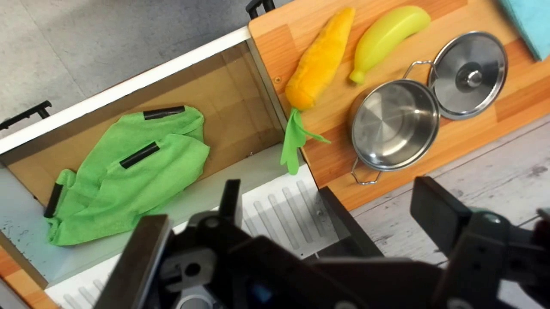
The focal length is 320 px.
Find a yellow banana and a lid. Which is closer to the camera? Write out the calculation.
Yellow banana: pixel (386, 40), depth ≈ 30.9 cm
Lid: pixel (470, 77), depth ≈ 35.6 cm
Depths: 30.9 < 35.6
Answer: yellow banana
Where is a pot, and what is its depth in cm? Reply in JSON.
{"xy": [395, 125], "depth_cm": 35.3}
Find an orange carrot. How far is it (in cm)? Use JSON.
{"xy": [320, 60], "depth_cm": 29.9}
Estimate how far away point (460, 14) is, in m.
0.333
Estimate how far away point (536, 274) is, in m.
0.099
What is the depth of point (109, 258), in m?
0.351
